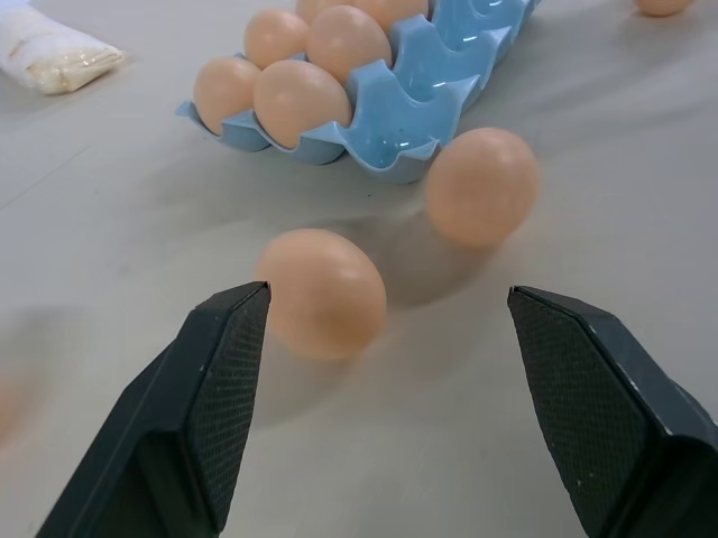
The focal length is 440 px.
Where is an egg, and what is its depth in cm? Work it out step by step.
Location: (485, 179)
Endpoints: (438, 230), (526, 143)
Size in the image = √((526 − 438)² + (230 − 143)²) = 124 px
Physical size ≈ 4.5 cm
Distance = focal length × physical size ÷ size in the image = 440 × 4.5 ÷ 124 = 16.0 cm
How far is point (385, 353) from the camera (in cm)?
15.5
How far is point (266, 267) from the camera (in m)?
0.152
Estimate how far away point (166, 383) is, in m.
0.063
